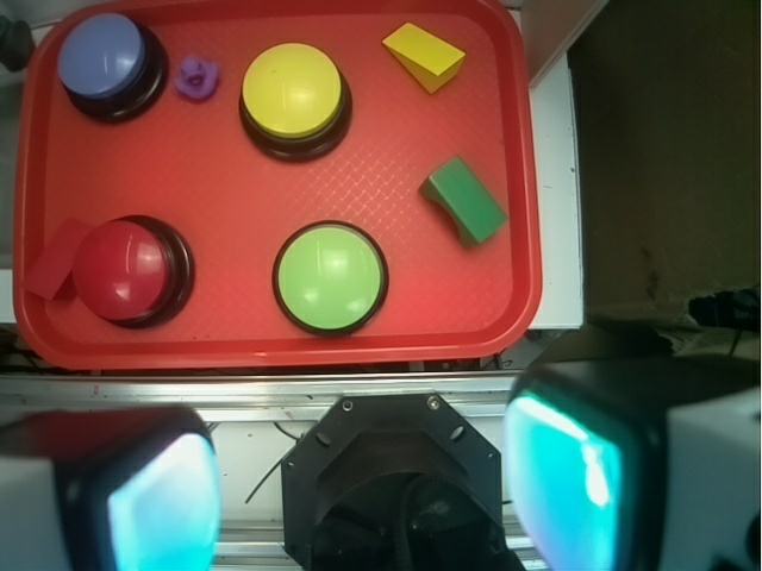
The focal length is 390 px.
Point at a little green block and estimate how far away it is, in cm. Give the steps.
Position in the image: (463, 201)
Opposite edges: (437, 170), (492, 236)
Size in the image = sqrt((492 - 437)**2 + (236 - 170)**2) = 86 px
Physical size ~ 6.7 cm
Distance from the camera = focal length * physical size / size in the image = 390 * 6.7 / 86 = 30.4 cm
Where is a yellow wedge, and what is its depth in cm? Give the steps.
Position in the image: (426, 55)
Opposite edges: (407, 69), (438, 38)
Size in the image = sqrt((438 - 407)**2 + (69 - 38)**2) = 44 px
Physical size ~ 3.7 cm
Distance from the camera = focal length * physical size / size in the image = 390 * 3.7 / 44 = 32.8 cm
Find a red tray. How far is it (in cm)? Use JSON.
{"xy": [394, 344], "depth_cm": 30.7}
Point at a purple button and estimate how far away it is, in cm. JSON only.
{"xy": [105, 62], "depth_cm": 28.9}
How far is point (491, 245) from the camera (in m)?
0.323
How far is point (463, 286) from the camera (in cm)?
32.0
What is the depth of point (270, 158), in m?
0.323
